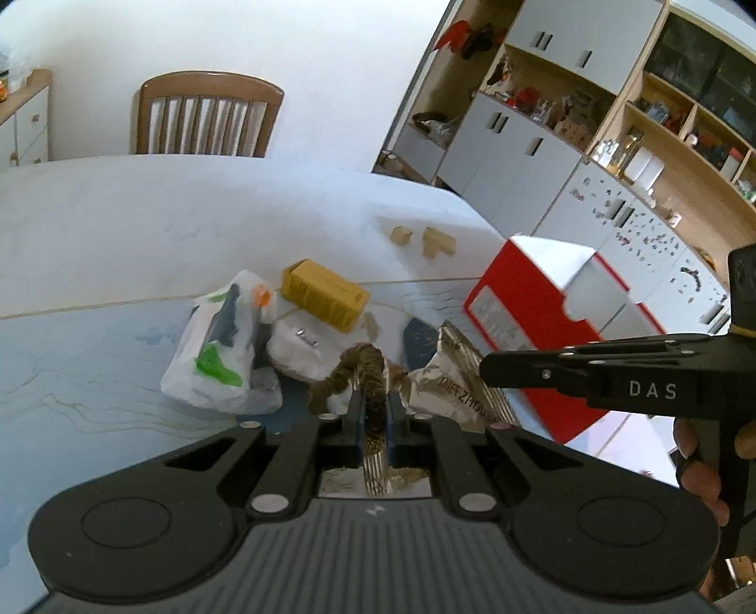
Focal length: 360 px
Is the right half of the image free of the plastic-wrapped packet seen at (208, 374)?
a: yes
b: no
a
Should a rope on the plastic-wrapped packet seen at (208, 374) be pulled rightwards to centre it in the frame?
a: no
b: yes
b
